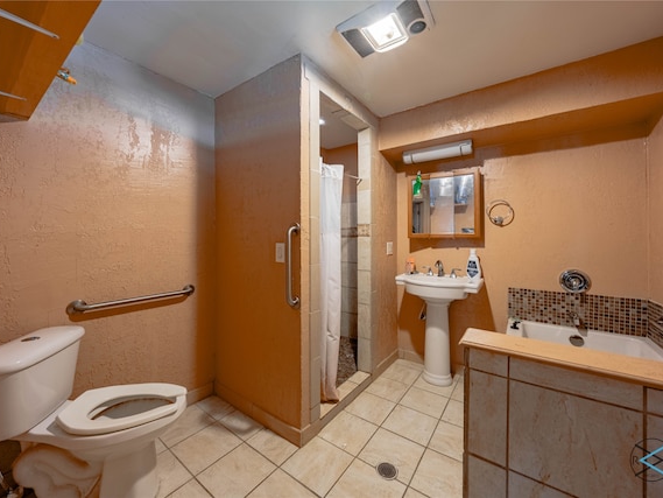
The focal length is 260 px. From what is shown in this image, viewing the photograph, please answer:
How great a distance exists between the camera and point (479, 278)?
217 centimetres

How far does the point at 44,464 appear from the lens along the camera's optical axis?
1.20 metres

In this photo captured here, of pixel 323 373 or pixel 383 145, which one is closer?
pixel 323 373

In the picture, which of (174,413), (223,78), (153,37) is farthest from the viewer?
(223,78)

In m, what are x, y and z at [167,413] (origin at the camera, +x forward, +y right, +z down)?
(1.21, -0.74, 0.74)

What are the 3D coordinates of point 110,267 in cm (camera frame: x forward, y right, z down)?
(163, -134, 11)

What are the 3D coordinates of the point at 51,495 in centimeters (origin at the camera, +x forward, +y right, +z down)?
(120, -125, 110)

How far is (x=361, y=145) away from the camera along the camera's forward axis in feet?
7.57

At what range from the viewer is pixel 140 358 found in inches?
68.7

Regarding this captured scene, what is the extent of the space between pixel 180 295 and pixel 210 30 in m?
1.65

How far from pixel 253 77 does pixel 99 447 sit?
216 cm

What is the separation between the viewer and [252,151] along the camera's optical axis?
6.00 feet

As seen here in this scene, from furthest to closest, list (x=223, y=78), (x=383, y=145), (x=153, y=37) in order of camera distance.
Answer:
(x=383, y=145) > (x=223, y=78) > (x=153, y=37)

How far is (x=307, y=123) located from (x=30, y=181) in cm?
147

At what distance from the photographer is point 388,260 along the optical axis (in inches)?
98.9

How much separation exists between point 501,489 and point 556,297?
179 centimetres

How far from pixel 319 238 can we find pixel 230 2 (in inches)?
49.4

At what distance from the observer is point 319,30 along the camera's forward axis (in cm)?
140

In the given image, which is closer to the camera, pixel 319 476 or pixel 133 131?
pixel 319 476

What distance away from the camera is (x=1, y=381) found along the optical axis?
3.51ft

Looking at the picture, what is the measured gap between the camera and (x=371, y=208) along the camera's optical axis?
7.37 ft

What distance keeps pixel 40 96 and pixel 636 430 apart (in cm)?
232
